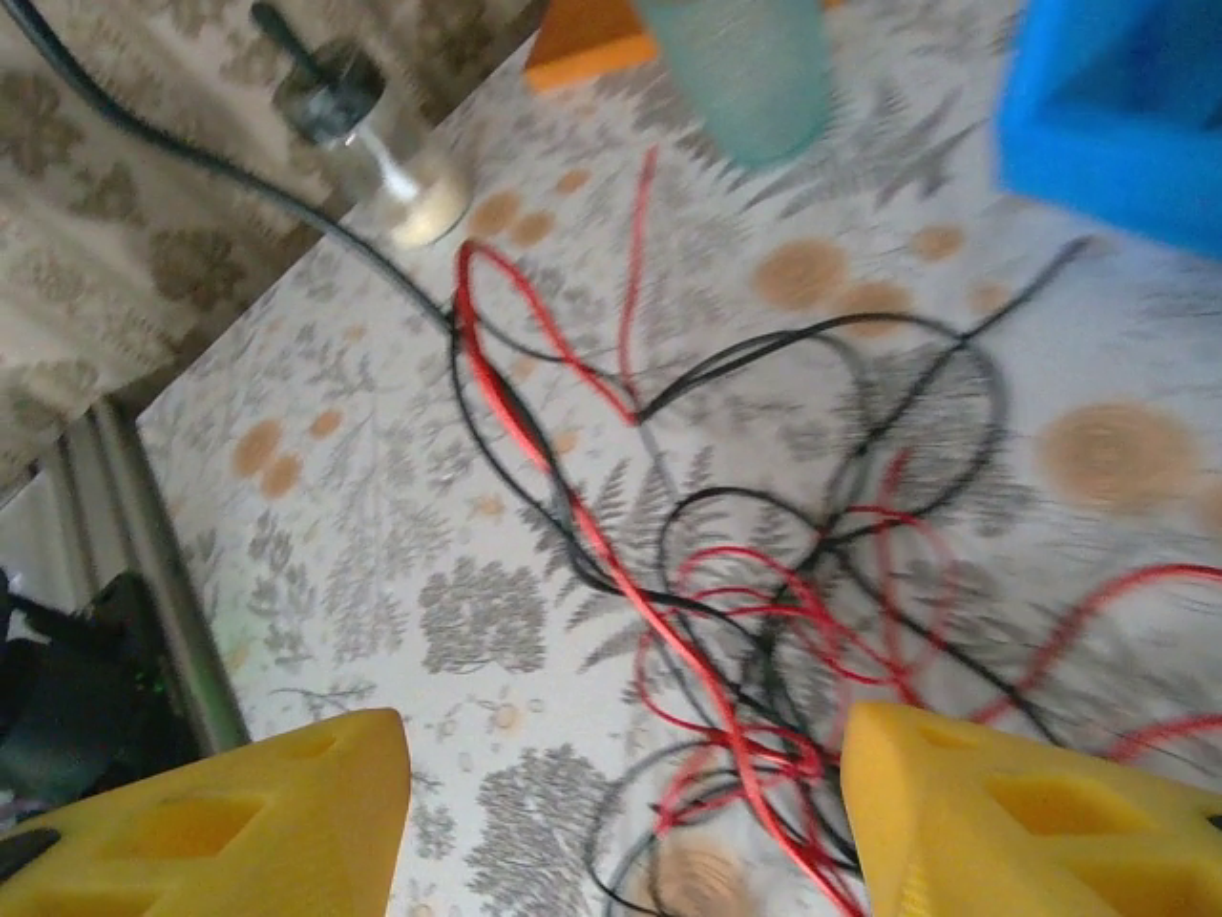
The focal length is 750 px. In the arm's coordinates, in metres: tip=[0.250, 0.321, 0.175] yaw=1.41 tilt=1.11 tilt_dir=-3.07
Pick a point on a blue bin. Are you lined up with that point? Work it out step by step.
Blue bin: at (1110, 125)
Spot straight below the gripper: (858, 873)
Gap right in the picture ≈ 0.128 m
Gap up in the picture ≈ 0.192 m
Picture right, in the arm's axes = (cos(yaw), sin(yaw)) = (cos(1.41), sin(1.41)) = (0.160, 0.987)
Picture up, in the arm's axes = (-sin(yaw), cos(yaw)) = (-0.987, 0.160)
Move = gap right × picture right + gap up × picture up = 0.128 × (0.160, 0.987) + 0.192 × (-0.987, 0.160) = (-0.169, 0.157) m
Target = tip + move = (0.250, 0.321) + (-0.169, 0.157) = (0.081, 0.478) m
Distance to move = √((-0.169)² + 0.157²) = 0.231 m
Lined up (within 0.02 m)? 0.231 ≥ 0.02, so no
